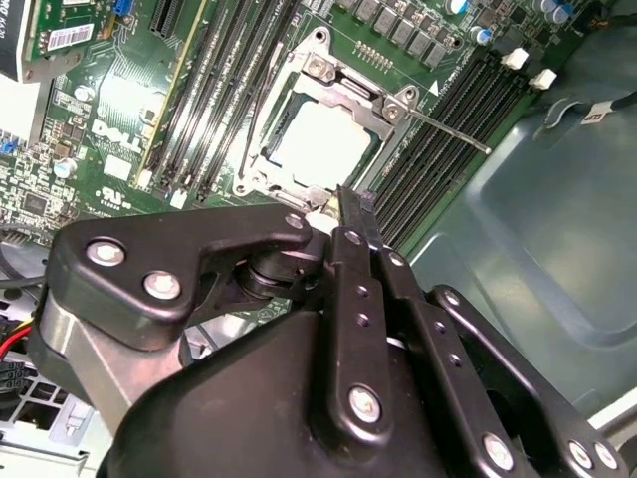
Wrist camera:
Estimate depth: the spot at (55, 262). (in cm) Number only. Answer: 6.6
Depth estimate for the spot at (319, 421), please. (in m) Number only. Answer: 0.062
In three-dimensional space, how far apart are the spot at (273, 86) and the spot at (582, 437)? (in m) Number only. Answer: 0.187
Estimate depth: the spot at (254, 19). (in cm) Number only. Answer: 18.6
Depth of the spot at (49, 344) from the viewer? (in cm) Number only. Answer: 7.4
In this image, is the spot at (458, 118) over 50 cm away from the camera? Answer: Nope
